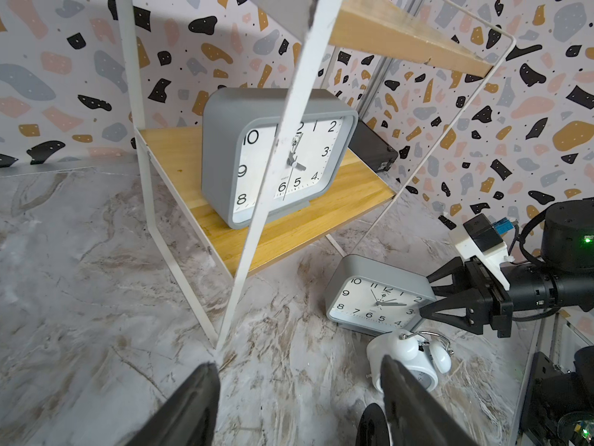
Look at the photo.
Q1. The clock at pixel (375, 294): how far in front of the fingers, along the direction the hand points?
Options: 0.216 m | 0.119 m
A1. 0.216 m

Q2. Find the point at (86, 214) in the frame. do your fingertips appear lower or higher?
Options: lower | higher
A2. lower

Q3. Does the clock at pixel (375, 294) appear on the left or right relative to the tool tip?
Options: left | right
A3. right

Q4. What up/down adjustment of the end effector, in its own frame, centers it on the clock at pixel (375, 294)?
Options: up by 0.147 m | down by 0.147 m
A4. down by 0.147 m

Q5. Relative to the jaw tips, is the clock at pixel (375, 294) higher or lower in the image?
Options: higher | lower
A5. higher

